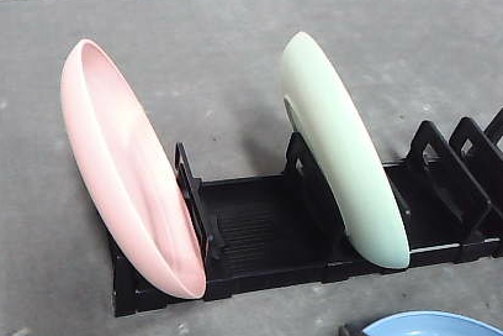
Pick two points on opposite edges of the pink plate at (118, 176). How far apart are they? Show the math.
True span ≈ 16.9 cm
Edges: (69, 56), (189, 298)
Span in pixels = √((189 - 69)² + (298 - 56)²) = 270 px
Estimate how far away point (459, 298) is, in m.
0.489
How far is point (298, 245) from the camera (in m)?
0.492
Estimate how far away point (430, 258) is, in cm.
50.1
